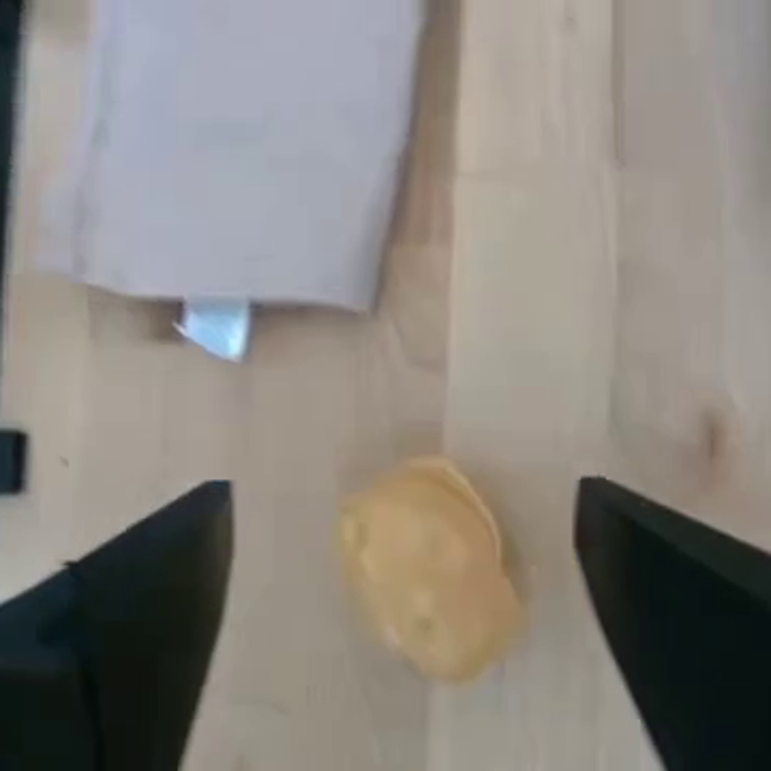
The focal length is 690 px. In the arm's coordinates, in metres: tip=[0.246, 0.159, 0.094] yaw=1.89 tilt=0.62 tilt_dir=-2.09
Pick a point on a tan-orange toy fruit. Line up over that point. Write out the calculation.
Tan-orange toy fruit: at (420, 527)
Spot straight below the gripper: (521, 481)
Error right in the image ≈ -0.021 m
Error up in the image ≈ -0.011 m
Image right, in the arm's axes = (cos(yaw), sin(yaw)) = (cos(1.89), sin(1.89)) = (-0.314, 0.949)
Image up, in the arm's axes = (-sin(yaw), cos(yaw)) = (-0.949, -0.314)
Move = error right · image right + error up · image up = -0.021 · (-0.314, 0.949) + (-0.011) · (-0.949, -0.314) = (0.017, -0.016) m
Goal = tip + move = (0.246, 0.159) + (0.017, -0.016) = (0.263, 0.143) m
Distance to move = √(0.017² + (-0.016)²) = 0.023 m
Lined up to begin with (within 0.02 m)? 0.023 ≥ 0.02, so no
